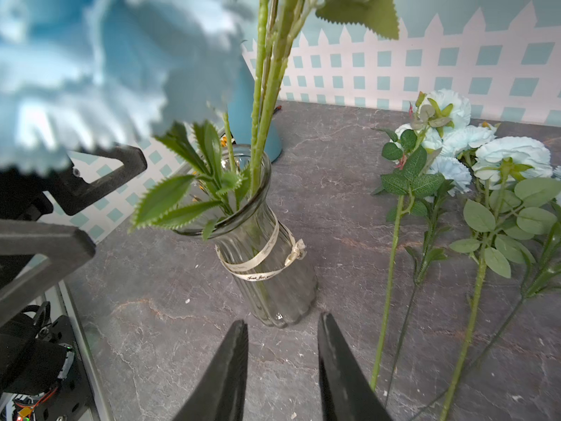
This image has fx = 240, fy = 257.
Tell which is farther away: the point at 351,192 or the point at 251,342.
The point at 351,192

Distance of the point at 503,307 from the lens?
About 26.8 centimetres

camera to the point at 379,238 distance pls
About 36.1 centimetres

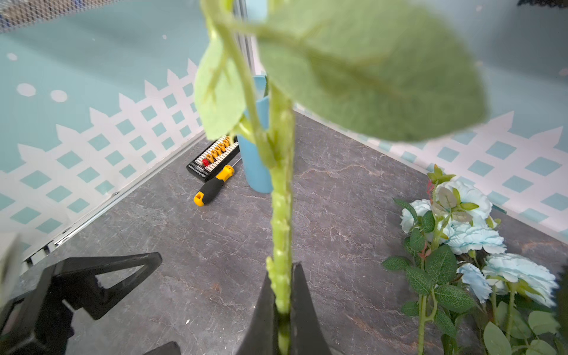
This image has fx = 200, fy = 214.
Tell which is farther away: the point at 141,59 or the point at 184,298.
The point at 141,59

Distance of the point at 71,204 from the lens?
About 45.8 centimetres

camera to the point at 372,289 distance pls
About 33.3 centimetres

